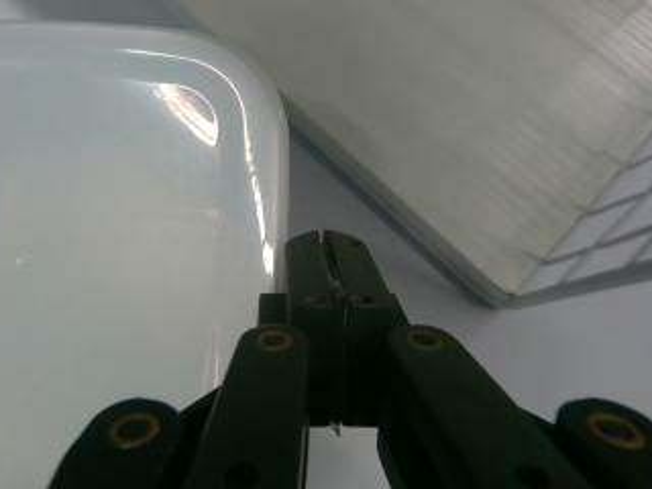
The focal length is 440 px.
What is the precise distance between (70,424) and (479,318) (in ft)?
0.478

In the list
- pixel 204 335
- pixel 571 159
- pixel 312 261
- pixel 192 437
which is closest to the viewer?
pixel 192 437

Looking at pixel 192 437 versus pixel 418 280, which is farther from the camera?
pixel 418 280

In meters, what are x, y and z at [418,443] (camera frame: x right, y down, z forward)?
(0.013, 0.028, 0.065)

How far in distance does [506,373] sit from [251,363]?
4.89 inches

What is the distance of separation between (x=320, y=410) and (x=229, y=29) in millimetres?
158

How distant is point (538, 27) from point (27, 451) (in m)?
0.247

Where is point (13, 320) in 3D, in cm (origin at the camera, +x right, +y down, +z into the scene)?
(-11.1, 2.7, 14.6)

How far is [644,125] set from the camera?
0.613 feet

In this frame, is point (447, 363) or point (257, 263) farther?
point (257, 263)

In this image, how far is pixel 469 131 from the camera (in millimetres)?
173

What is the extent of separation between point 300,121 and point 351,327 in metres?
0.113

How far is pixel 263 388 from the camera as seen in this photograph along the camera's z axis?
2.43 inches

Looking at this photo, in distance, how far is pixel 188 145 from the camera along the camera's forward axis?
0.536 feet

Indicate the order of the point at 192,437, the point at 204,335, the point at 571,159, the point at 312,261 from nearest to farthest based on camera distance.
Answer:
the point at 192,437
the point at 312,261
the point at 204,335
the point at 571,159

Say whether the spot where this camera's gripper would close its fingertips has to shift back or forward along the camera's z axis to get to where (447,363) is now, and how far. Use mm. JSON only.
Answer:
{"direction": "back", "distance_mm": 44}

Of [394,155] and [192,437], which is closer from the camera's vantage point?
[192,437]

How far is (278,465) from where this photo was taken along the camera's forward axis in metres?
0.049

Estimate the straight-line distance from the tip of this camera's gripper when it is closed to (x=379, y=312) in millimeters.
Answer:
36

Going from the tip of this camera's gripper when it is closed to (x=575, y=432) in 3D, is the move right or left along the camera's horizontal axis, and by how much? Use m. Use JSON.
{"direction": "right", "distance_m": 0.033}

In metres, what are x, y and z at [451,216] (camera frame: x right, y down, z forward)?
(0.044, -0.010, 0.162)

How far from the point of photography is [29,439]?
0.440ft

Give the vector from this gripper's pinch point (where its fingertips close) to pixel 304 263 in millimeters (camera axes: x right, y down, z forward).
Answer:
(-3, -2, -16)

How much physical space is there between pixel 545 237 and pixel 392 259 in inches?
2.12

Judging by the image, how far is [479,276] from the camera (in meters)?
0.159

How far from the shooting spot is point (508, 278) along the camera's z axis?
158 mm

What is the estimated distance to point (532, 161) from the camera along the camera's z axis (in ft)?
0.566
